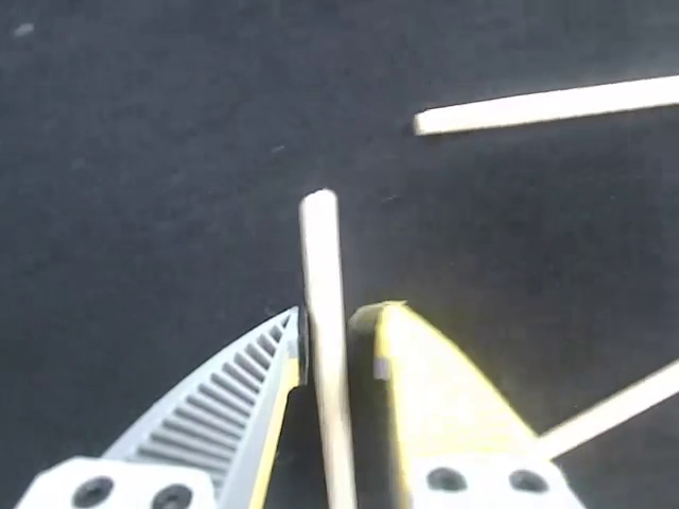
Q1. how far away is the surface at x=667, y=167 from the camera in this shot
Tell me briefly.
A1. Somewhere near 5.4 inches.

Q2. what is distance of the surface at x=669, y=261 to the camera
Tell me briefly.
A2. 5.6 inches.

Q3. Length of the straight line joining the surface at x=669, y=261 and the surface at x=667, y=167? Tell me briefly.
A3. Straight line: 1.1 inches.

